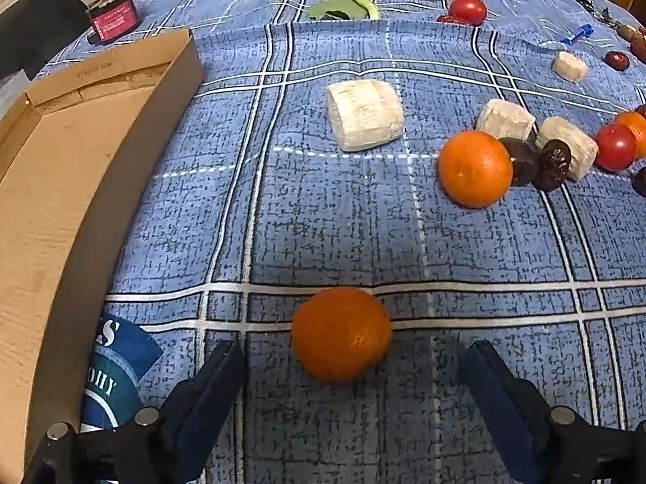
Question: Which is safer from a crop that removes the bottom part of the photo, the tomato at <616, 143> or the orange at <342, 330>?
Answer: The tomato.

Question: Suppose the tomato at <616, 143> were placed in the orange at <342, 330>'s spot. Would it appear smaller in the camera image than it does now?
Answer: No.

Question: Seen from the camera, does reaching the orange at <342, 330> from its right put the hand between the tomato at <616, 143> and the orange at <342, 330>?
Answer: Yes.

Question: Trimming the picture strip by strip from its top, does the orange at <342, 330> survive longer than the tomato at <616, 143>?
Answer: Yes.

Question: Starting your eye at the orange at <342, 330> in the image and moving it to the tomato at <616, 143>, does your gaze move left or right?
Answer: Right.

